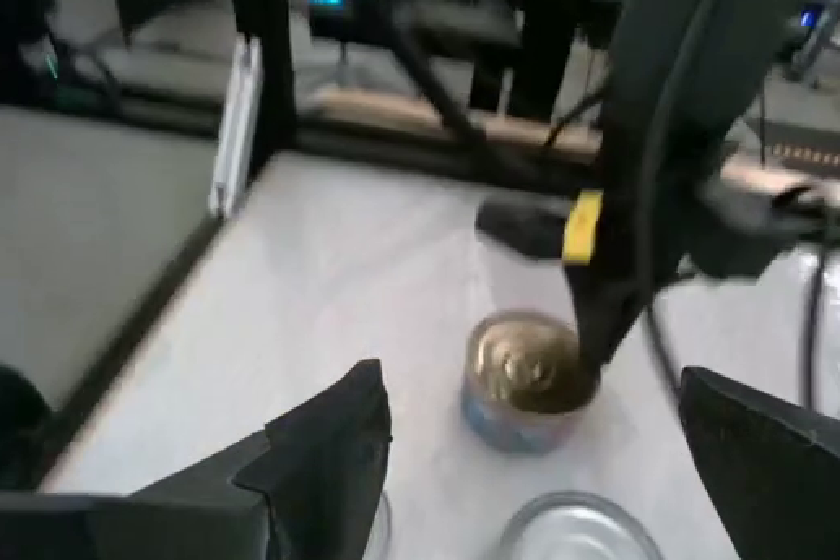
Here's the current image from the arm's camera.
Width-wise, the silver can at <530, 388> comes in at 8 cm.
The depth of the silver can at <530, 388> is 32 cm.
